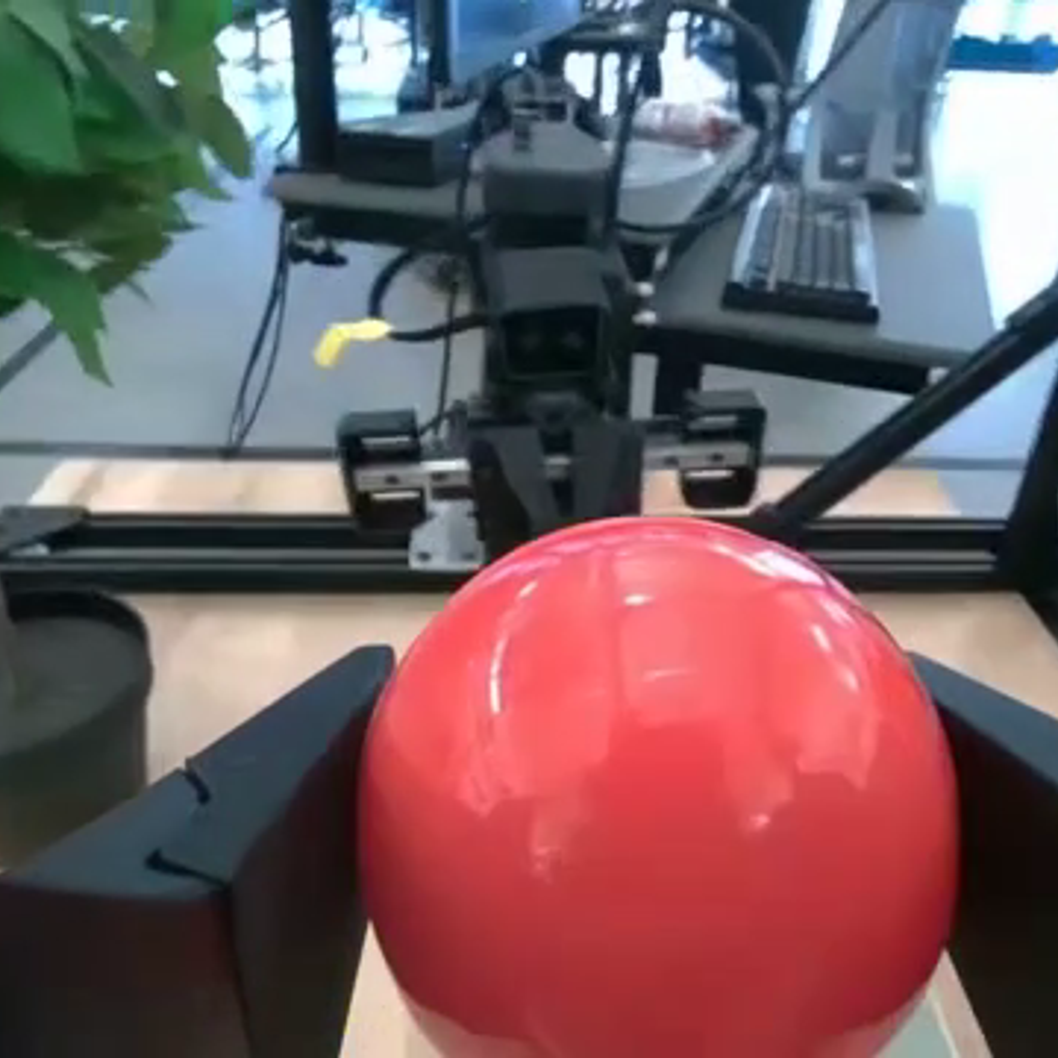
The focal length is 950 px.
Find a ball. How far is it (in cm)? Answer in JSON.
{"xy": [662, 812], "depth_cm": 6.7}
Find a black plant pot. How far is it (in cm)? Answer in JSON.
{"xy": [27, 765], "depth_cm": 39.9}
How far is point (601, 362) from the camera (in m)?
0.399
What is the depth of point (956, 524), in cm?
73.1
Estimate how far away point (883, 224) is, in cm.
127.3
